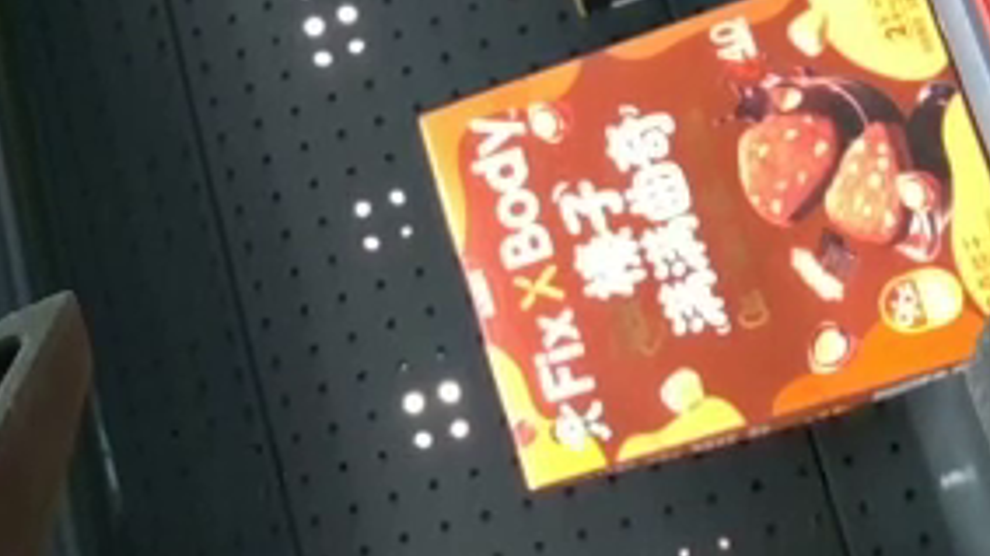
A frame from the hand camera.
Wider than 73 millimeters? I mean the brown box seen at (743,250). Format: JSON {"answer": true}
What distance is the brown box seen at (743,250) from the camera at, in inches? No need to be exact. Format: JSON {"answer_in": 15}
